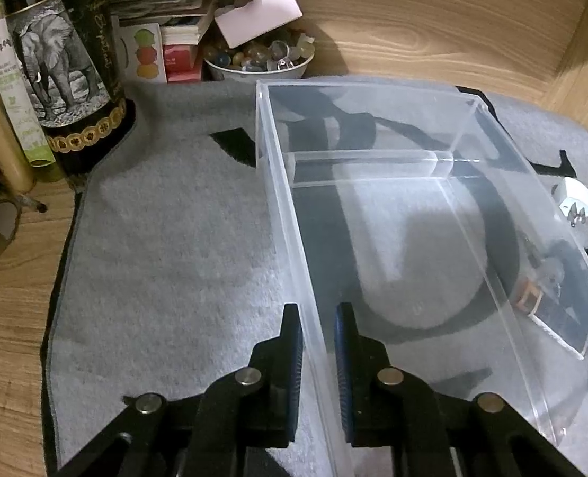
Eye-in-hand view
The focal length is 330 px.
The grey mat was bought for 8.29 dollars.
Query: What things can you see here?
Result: Clear bin, grey mat, black gripper, elephant-picture container, bowl of small objects, wooden surface
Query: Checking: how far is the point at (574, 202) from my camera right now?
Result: 221 mm
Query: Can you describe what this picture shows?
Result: A black gripper reaches over one wall of a clear plastic bin on a grey mat, with a wooden surface and assorted items around the edges.
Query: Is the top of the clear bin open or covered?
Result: The top of the clear bin is open.
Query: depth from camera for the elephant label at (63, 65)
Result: 135 mm
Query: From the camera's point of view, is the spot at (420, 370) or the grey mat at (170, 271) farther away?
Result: the grey mat at (170, 271)
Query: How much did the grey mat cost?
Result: 8.29 dollars
